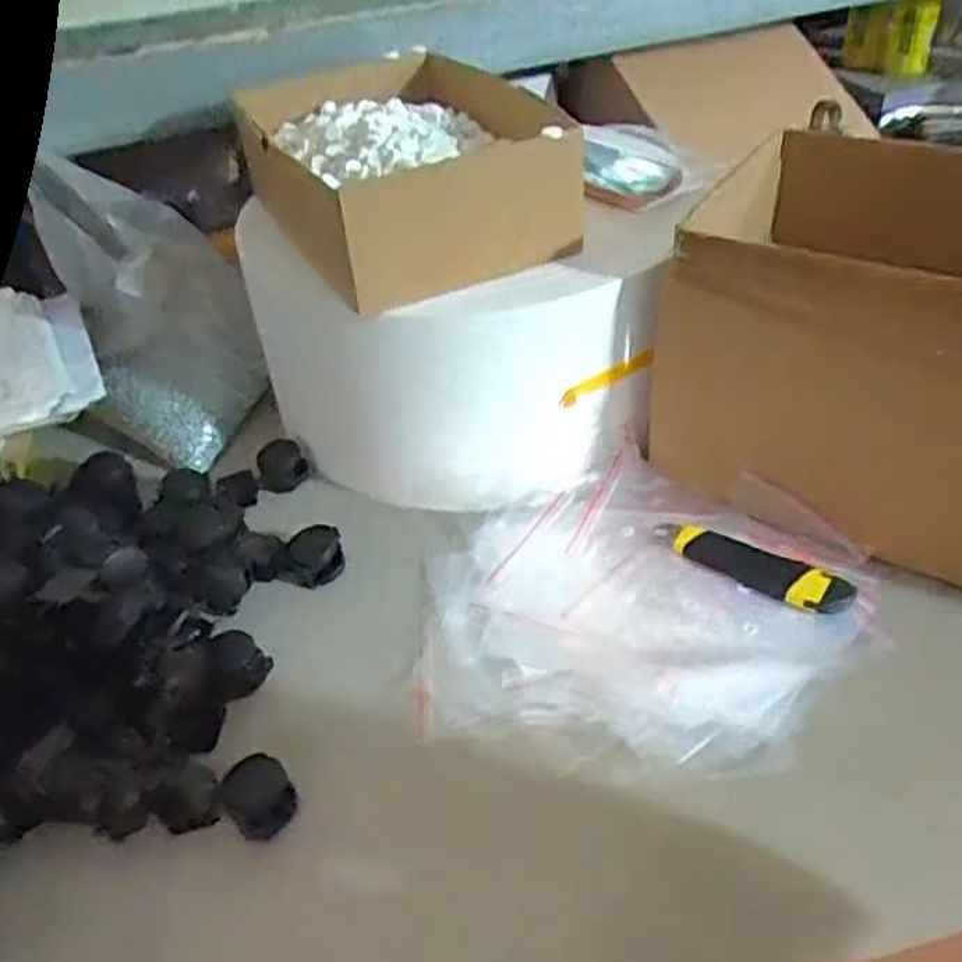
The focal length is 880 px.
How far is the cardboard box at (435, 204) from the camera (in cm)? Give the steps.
Endpoints: (249, 183), (583, 183)
Real size ≈ 29.6 cm
Size in pixels = 583 - 249 = 334 px
Distance = focal length × real size / size in pixels = 880 × 29.6 / 334 = 78.0 cm
